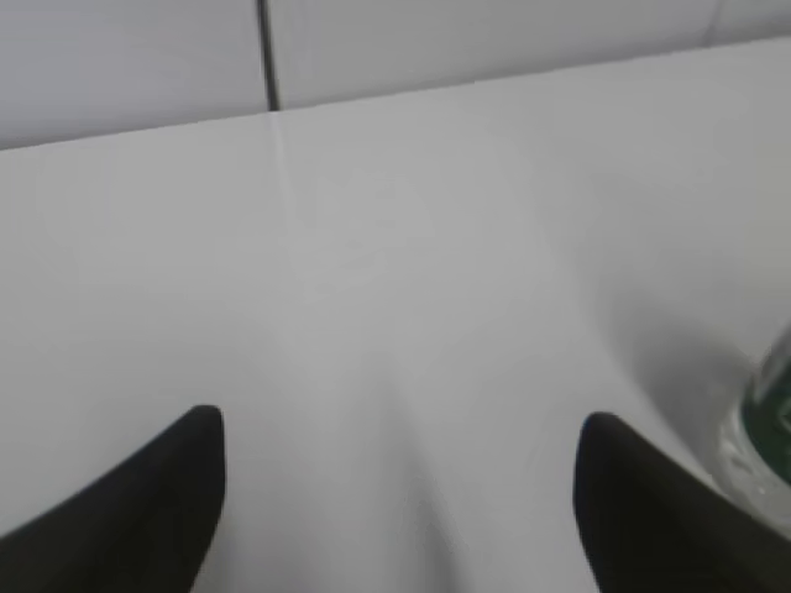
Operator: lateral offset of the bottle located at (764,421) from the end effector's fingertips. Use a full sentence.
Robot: Laterally, the bottle located at (764,421) lies away from the gripper tips by 0.122 m to the right.
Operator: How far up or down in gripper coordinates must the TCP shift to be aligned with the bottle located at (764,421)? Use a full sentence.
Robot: For the arm to point straight at the bottle located at (764,421), its up/down shift in gripper coordinates is 0.048 m down.
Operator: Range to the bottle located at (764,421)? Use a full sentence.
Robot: The z-distance from the camera to the bottle located at (764,421) is 0.208 m.
